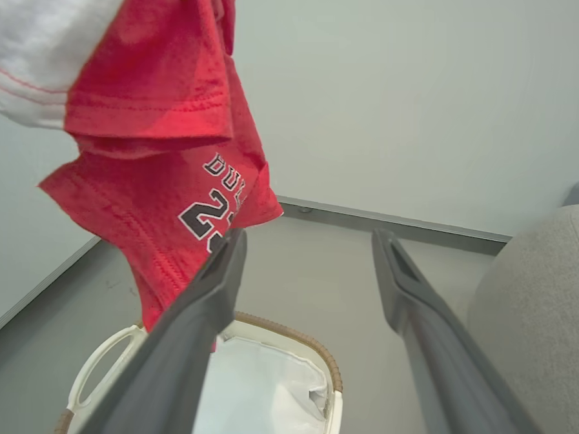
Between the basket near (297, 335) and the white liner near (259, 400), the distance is 5 inches.
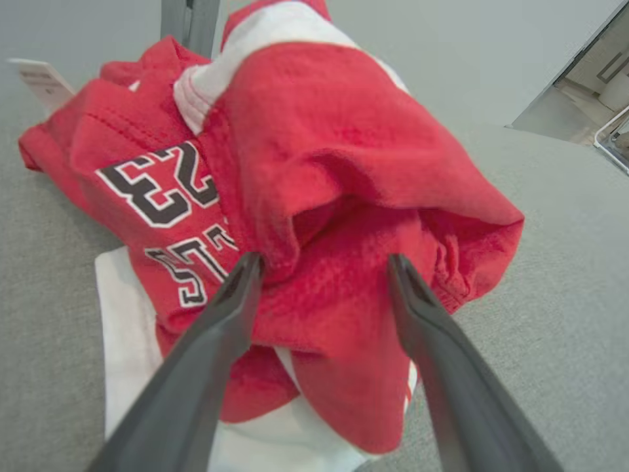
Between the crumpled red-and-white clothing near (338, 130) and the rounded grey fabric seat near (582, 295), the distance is 12 inches.
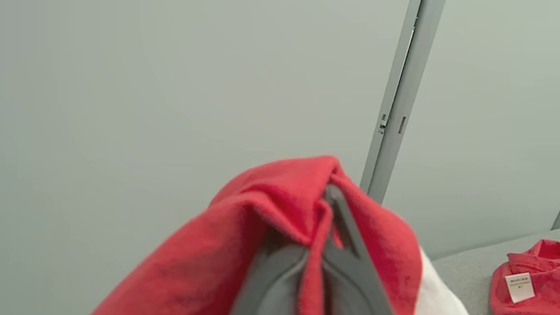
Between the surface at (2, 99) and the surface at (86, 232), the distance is 8 inches.
